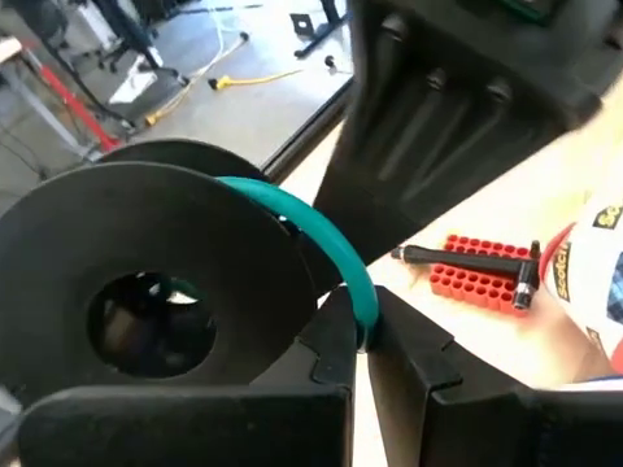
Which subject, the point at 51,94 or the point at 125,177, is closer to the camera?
the point at 125,177

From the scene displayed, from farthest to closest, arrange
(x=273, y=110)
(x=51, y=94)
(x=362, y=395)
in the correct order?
(x=51, y=94)
(x=273, y=110)
(x=362, y=395)

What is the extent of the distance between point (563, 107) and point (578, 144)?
1.042 feet

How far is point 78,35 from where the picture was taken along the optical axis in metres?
3.270

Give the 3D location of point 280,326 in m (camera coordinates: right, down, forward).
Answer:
(-0.007, 0.021, 0.094)

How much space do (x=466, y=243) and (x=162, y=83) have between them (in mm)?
3249

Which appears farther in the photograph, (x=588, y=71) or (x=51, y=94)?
(x=51, y=94)

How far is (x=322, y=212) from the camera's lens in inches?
4.27

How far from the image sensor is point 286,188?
17.41 inches

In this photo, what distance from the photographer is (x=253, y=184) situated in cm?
8.7

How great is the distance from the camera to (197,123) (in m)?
2.611

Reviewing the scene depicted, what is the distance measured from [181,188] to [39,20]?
11.278 ft

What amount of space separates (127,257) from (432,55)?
7.8 cm

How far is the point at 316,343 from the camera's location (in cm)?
7.3

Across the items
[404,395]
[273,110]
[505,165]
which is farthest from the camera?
[273,110]

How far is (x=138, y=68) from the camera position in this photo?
330.9 centimetres

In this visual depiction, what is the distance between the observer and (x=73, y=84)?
2.827 metres

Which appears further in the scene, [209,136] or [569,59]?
[209,136]

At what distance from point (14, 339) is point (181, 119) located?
2.876 metres

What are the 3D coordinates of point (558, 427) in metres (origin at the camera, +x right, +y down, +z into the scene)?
(0.020, 0.016, 0.034)

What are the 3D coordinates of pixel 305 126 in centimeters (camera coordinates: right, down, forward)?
(-0.7, -12.2, 48.1)

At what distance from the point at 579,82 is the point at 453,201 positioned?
0.034 meters

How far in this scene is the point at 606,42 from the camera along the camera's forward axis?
0.278 feet
